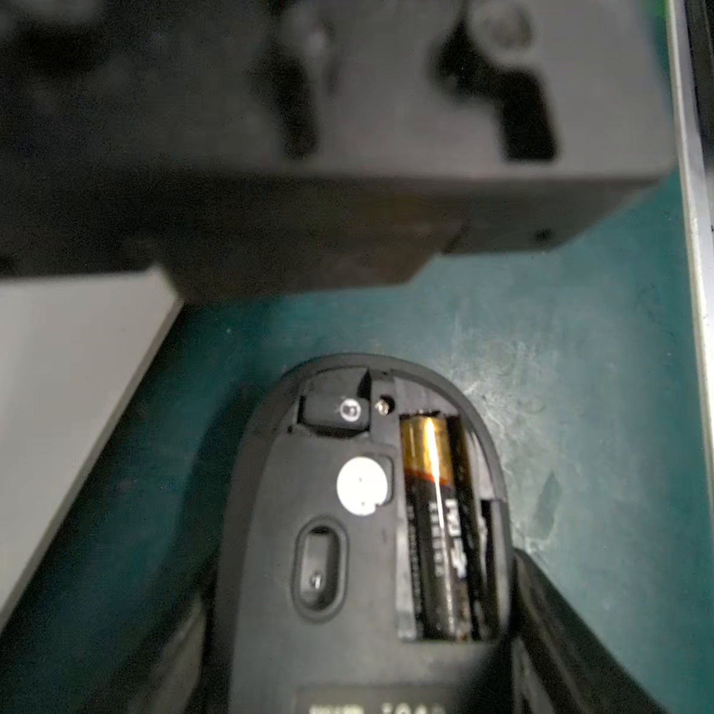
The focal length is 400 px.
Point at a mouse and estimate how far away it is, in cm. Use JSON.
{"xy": [360, 569], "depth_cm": 6.9}
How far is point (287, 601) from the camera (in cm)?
6.6
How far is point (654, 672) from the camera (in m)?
0.11
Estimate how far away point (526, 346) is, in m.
0.13
